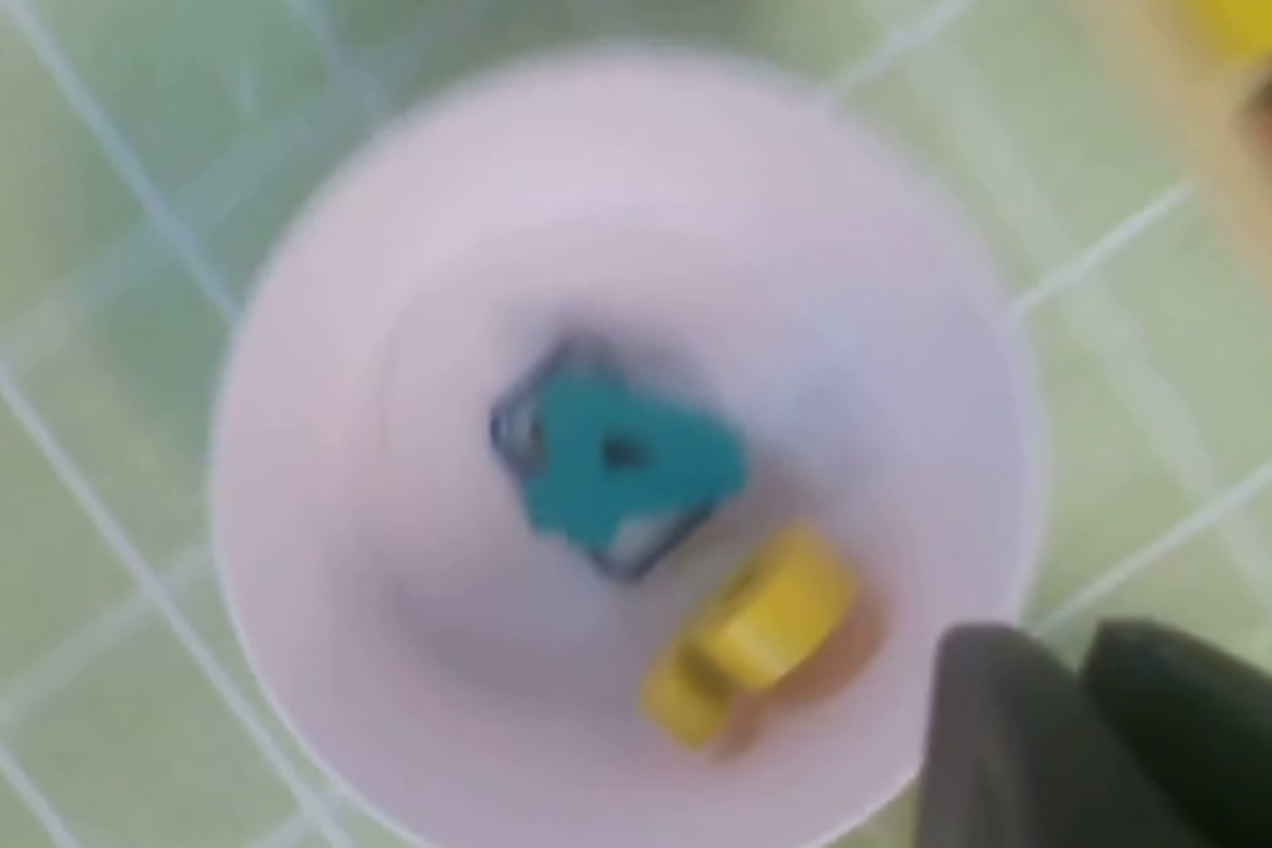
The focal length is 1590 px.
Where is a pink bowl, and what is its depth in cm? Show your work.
Position in the image: (667, 204)
Edges: (390, 820), (852, 128)
Size in the image = sqrt((852 - 390)^2 + (820 - 128)^2) = 832 px
Actual size: about 13.0 cm
Distance = focal length * actual size / size in the image = 1590 * 13.0 / 832 = 24.8 cm
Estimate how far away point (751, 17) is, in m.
0.281
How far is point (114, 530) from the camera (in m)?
0.295
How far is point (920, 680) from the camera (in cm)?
25.8
